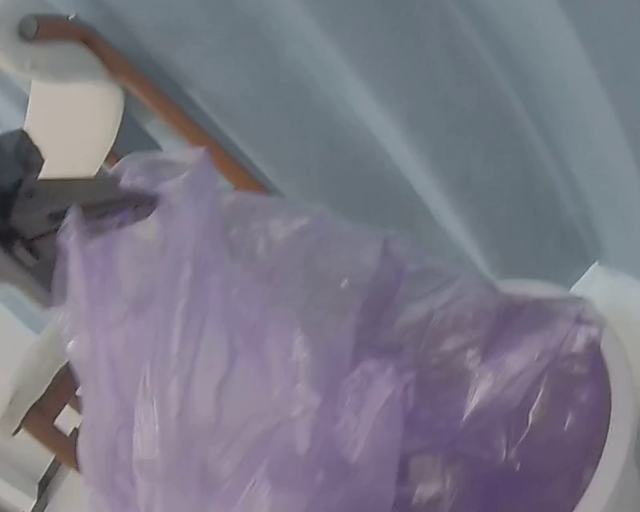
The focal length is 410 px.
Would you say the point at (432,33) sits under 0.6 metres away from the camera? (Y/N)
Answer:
Y
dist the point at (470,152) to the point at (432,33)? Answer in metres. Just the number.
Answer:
0.127
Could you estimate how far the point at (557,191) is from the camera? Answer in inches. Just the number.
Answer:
17.4
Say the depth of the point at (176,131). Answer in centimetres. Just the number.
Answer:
53.0
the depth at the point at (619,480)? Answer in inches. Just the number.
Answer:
4.6
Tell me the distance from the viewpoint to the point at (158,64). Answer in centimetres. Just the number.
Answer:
52.5
